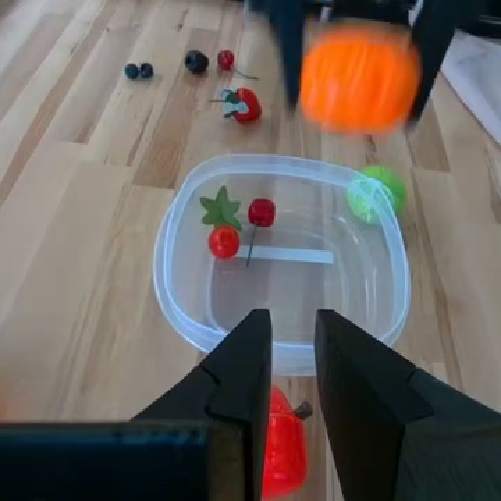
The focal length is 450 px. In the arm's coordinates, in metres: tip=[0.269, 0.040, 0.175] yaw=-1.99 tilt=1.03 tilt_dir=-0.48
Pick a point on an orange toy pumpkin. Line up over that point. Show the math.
Orange toy pumpkin: at (359, 77)
Where the gripper would land: (246, 495)
Error right in the picture ≈ 0.030 m
Error up in the picture ≈ 0.117 m
Picture right, in the arm's axes = (cos(yaw), sin(yaw)) = (cos(-1.99), sin(-1.99)) = (-0.407, -0.913)
Picture up, in the arm's axes = (-sin(yaw), cos(yaw)) = (0.913, -0.407)
Move = error right × picture right + error up × picture up = 0.030 × (-0.407, -0.913) + 0.117 × (0.913, -0.407) = (0.095, -0.075) m
Goal = tip + move = (0.269, 0.040) + (0.095, -0.075) = (0.364, -0.035) m
Length of the move = √(0.095² + (-0.075)²) = 0.121 m
Lined up before moving (within 0.02 m)? 0.121 ≥ 0.02, so no
